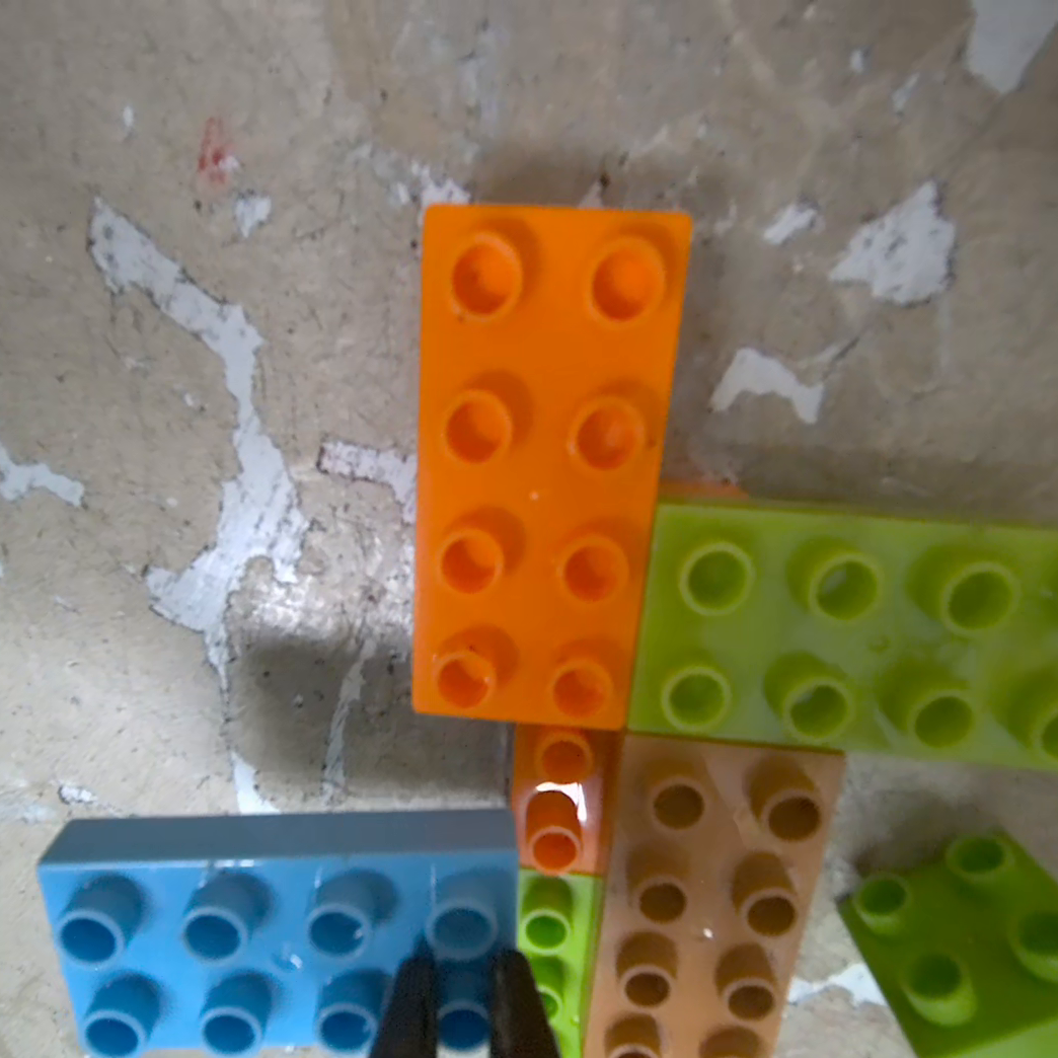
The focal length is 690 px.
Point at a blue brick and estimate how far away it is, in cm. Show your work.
Pixel: (237, 930)
Endpoints: (276, 816), (283, 1045)
Size in pixels = sqrt((283 - 276)^2 + (1045 - 816)^2) = 229 px
Actual size: about 3.2 cm
Distance = focal length * actual size / size in pixels = 690 * 3.2 / 229 = 9.6 cm
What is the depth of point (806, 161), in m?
0.09
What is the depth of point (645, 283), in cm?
7.9
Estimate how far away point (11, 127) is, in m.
0.10
